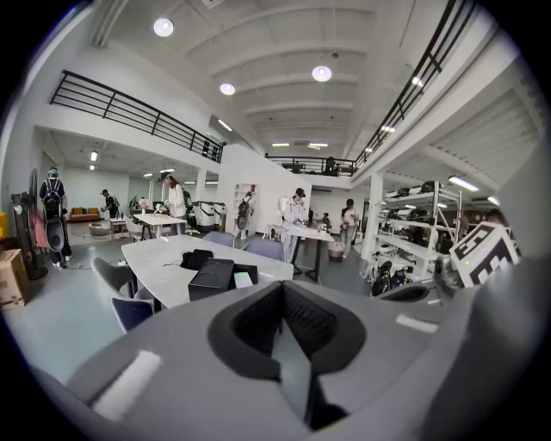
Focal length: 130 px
1. Looking at this photo, would you say the spot at (x=258, y=129) is nearer to the camera than the spot at (x=178, y=260)?
Nope.
2. Looking at this photo, would you say the spot at (x=374, y=268) is nearer to the camera than the spot at (x=356, y=271)?
Yep.
3. Looking at this photo, would you say the spot at (x=201, y=195) is nearer to the camera than the spot at (x=339, y=206)?
Yep.
4. The spot at (x=272, y=98) is how far from the camera?
3.46 m.
5. The spot at (x=272, y=98) to the spot at (x=258, y=129), how far?
2.10 m.
6. Estimate how far the spot at (x=178, y=260) lies from the spot at (x=374, y=268) in the physical scene.
2.65 m.
